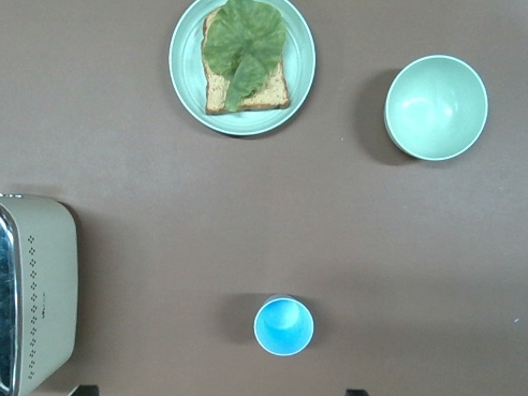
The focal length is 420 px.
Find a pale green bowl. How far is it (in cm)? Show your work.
Position in the image: (435, 110)
Edge pixels: (428, 159), (445, 56)
Size in pixels = √((445 - 428)² + (159 - 56)²) = 104 px
Actual size ≈ 13.5 cm
Distance = focal length · actual size / size in pixels = 420 · 13.5 / 104 = 54.5 cm
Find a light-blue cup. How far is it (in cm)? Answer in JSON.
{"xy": [284, 325], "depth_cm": 61.0}
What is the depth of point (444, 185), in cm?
60.6
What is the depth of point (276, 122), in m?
0.579
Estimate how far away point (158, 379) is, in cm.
63.4
